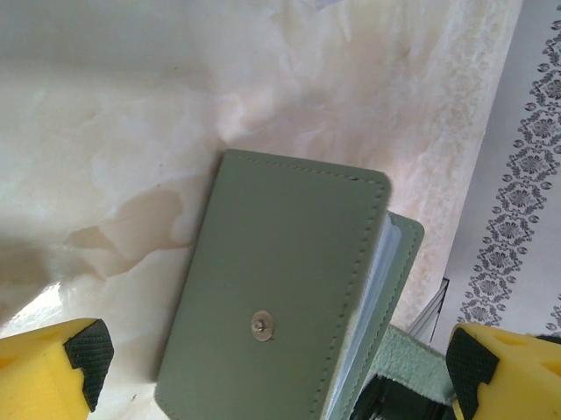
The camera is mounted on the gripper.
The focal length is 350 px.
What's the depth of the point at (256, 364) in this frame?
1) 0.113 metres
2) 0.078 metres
1
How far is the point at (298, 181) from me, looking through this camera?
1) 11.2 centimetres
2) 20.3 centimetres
1
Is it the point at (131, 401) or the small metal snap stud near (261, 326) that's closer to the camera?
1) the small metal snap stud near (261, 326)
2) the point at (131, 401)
1
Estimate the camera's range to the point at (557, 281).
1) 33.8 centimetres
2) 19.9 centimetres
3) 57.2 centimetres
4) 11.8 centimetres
3
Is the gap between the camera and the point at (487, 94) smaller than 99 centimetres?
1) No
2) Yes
2
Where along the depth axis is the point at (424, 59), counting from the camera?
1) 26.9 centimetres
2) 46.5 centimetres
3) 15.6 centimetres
1
